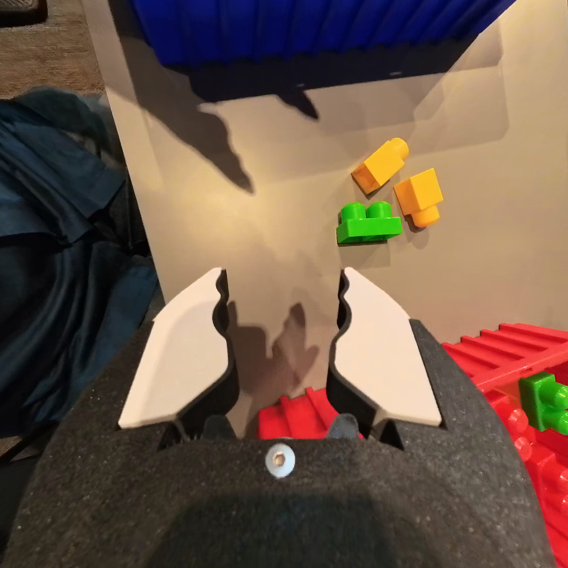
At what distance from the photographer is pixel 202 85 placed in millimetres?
255

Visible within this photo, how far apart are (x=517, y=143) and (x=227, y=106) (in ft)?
1.235

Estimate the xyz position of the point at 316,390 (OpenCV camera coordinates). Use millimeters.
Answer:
(39, 130, 300)

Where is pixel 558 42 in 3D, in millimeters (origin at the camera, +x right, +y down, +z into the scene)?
(367, -323, 327)

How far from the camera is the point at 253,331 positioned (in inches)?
11.09

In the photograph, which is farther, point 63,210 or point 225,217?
point 63,210

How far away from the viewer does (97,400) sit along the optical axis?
2.56 inches

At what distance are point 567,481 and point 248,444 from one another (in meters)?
0.436

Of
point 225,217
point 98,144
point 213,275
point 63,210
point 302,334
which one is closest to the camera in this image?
point 213,275

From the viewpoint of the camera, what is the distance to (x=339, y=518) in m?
0.042

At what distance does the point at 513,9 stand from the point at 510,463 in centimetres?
52.5

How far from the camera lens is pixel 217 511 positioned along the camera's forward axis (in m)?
0.043

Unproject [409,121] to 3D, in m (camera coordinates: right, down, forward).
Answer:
(0.152, -0.196, 0.298)

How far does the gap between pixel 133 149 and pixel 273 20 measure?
0.568 feet

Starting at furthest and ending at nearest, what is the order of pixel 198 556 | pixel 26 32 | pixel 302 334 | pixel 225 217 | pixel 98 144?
pixel 26 32 → pixel 98 144 → pixel 302 334 → pixel 225 217 → pixel 198 556

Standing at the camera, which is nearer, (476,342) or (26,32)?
(476,342)

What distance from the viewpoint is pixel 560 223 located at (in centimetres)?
34.9

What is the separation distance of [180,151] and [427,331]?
10.86 inches

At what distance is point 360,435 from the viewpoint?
0.070 m

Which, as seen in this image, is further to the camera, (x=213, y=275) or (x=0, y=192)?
(x=0, y=192)

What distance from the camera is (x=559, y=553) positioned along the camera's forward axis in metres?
0.282

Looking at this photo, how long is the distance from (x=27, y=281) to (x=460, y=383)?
383 millimetres

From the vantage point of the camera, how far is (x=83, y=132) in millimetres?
356
